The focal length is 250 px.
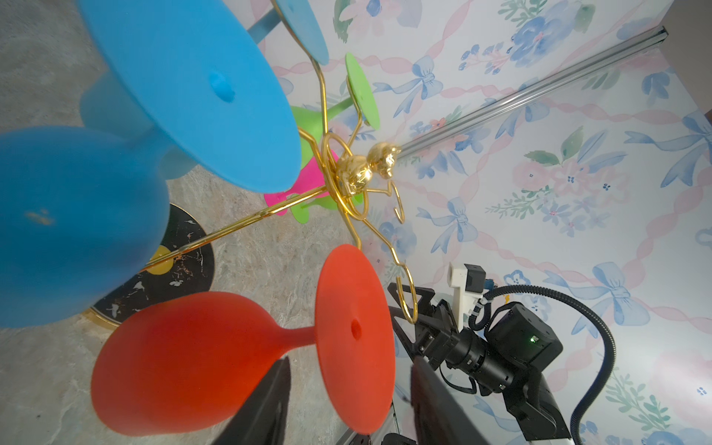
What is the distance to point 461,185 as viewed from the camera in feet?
2.707

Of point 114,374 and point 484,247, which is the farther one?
point 484,247

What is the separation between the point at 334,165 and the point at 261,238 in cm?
36.5

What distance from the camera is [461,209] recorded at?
812 millimetres

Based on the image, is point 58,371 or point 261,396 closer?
point 261,396

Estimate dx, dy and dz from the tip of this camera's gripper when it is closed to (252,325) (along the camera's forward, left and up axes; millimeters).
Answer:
(51, 56, -1)

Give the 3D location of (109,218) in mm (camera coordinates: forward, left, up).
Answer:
(104, 100, 4)

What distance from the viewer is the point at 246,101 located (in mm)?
90

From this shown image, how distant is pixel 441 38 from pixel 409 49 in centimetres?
7.1

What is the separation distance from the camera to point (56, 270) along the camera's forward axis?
0.335 ft

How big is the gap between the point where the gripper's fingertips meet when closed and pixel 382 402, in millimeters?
36

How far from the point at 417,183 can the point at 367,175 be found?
2.472 feet

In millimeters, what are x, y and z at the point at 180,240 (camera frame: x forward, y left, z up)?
(342, 233, -14)

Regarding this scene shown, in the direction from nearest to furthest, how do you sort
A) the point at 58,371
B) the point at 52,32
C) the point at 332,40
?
the point at 58,371 < the point at 52,32 < the point at 332,40

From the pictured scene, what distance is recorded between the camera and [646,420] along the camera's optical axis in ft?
1.829

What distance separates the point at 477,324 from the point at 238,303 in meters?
0.369

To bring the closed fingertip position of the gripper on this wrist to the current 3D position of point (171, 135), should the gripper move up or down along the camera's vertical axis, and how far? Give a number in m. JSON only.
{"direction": "up", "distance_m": 0.071}

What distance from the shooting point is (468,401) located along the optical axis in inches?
28.51

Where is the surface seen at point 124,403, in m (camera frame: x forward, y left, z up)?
(0.140, 0.127, -0.092)

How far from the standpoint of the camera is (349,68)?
0.786 ft

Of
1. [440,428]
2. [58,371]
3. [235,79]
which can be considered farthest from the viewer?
[58,371]

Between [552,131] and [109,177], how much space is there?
3.174ft

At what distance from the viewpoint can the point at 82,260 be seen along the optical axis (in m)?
0.105

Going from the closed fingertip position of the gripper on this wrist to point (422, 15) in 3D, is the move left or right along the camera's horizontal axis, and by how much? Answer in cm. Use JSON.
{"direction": "right", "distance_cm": 14.7}

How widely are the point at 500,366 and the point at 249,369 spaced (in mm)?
381

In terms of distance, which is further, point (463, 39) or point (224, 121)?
point (463, 39)

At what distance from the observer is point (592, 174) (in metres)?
0.671
